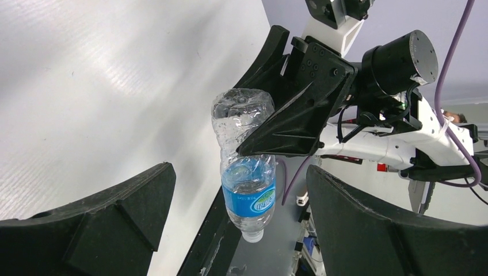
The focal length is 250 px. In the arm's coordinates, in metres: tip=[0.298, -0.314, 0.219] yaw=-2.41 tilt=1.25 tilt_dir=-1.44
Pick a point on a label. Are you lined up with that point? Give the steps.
Label: pixel (248, 205)
Going straight down, the gripper lands at: (72, 157)
Error right in the picture ≈ 0.116 m
Error up in the picture ≈ -0.055 m
Picture right, in the arm's axes = (cos(yaw), sin(yaw)) = (cos(-2.41), sin(-2.41)) = (-0.744, -0.668)
Picture up, in the arm's axes = (-sin(yaw), cos(yaw)) = (0.668, -0.744)
Move = error right × picture right + error up × picture up = 0.116 × (-0.744, -0.668) + (-0.055) × (0.668, -0.744) = (-0.123, -0.037) m
Target = tip + move = (0.298, -0.314) + (-0.123, -0.037) = (0.175, -0.351) m
Distance to move = √((-0.123)² + (-0.037)²) = 0.128 m
Lined up (within 0.02 m)? 0.128 ≥ 0.02, so no
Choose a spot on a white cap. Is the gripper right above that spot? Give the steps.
White cap: pixel (253, 237)
Going straight down, the gripper lands at: (72, 157)
Error right in the picture ≈ 0.170 m
Error up in the picture ≈ -0.113 m
Picture right, in the arm's axes = (cos(yaw), sin(yaw)) = (cos(-2.41), sin(-2.41)) = (-0.744, -0.668)
Picture up, in the arm's axes = (-sin(yaw), cos(yaw)) = (0.668, -0.744)
Move = error right × picture right + error up × picture up = 0.170 × (-0.744, -0.668) + (-0.113) × (0.668, -0.744) = (-0.202, -0.029) m
Target = tip + move = (0.298, -0.314) + (-0.202, -0.029) = (0.096, -0.343) m
Distance to move = √((-0.202)² + (-0.029)²) = 0.204 m
Lined up (within 0.02 m)? 0.204 ≥ 0.02, so no
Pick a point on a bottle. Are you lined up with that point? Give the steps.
Bottle: pixel (243, 107)
Going straight down, the gripper lands at: (72, 157)
Error right in the picture ≈ 0.076 m
Error up in the picture ≈ 0.049 m
Picture right, in the arm's axes = (cos(yaw), sin(yaw)) = (cos(-2.41), sin(-2.41)) = (-0.744, -0.668)
Picture up, in the arm's axes = (-sin(yaw), cos(yaw)) = (0.668, -0.744)
Move = error right × picture right + error up × picture up = 0.076 × (-0.744, -0.668) + 0.049 × (0.668, -0.744) = (-0.024, -0.087) m
Target = tip + move = (0.298, -0.314) + (-0.024, -0.087) = (0.274, -0.401) m
Distance to move = √((-0.024)² + (-0.087)²) = 0.090 m
Lined up (within 0.02 m)? 0.090 ≥ 0.02, so no
